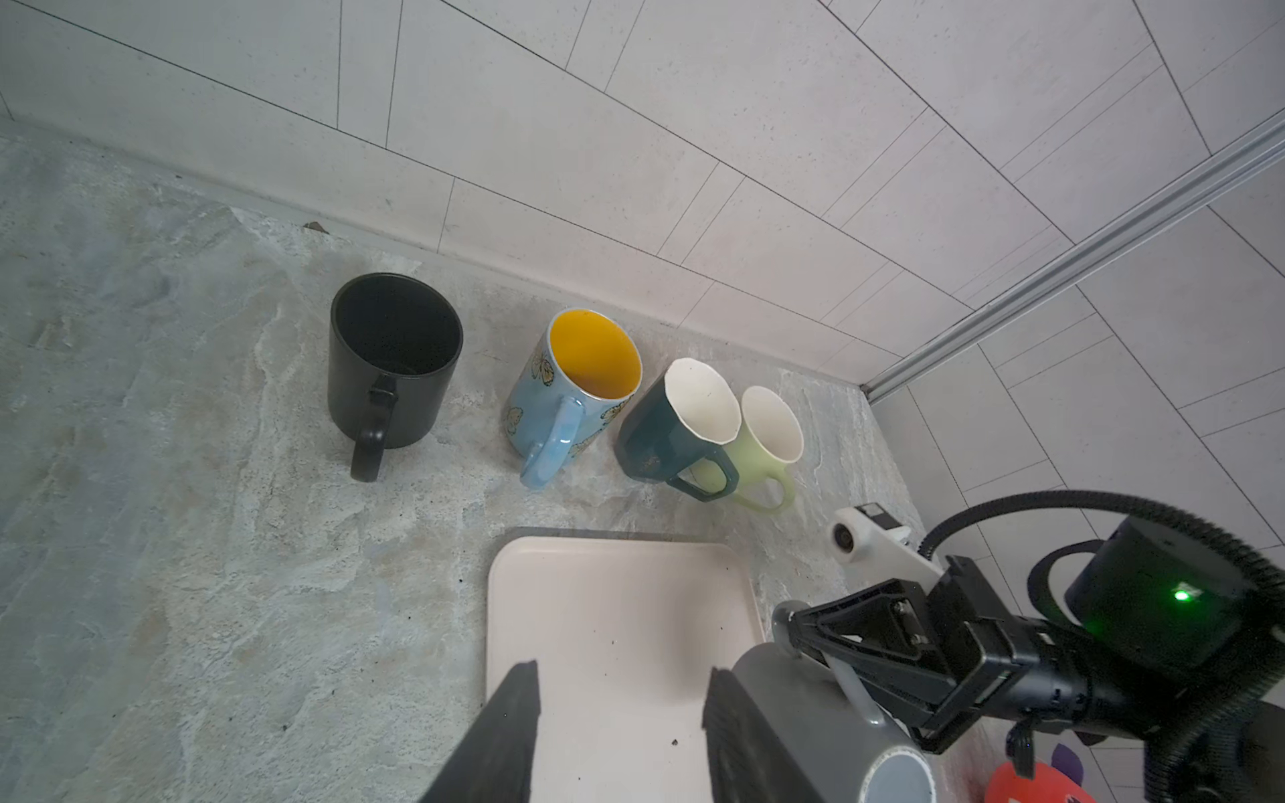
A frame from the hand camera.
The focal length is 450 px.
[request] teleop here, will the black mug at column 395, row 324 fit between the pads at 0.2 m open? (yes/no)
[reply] yes
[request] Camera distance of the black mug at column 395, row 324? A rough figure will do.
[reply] Close to 13 in.
